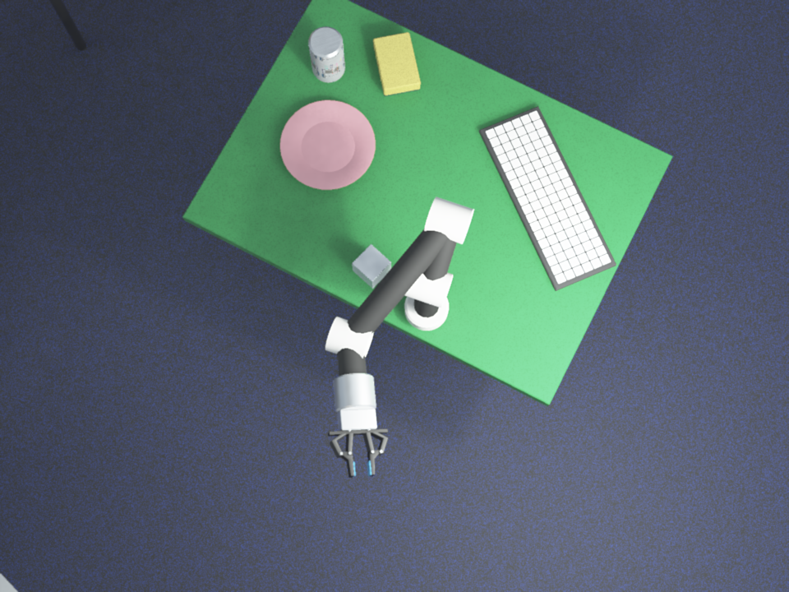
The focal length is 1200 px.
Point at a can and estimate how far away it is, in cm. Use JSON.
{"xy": [326, 54], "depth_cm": 230.3}
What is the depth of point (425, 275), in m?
2.093
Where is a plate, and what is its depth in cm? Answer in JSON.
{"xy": [327, 145], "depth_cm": 238.3}
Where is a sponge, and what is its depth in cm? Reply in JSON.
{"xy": [396, 64], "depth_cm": 239.3}
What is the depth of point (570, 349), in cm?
228.5
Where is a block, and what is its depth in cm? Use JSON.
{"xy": [371, 265], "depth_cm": 227.1}
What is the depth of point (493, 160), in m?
2.369
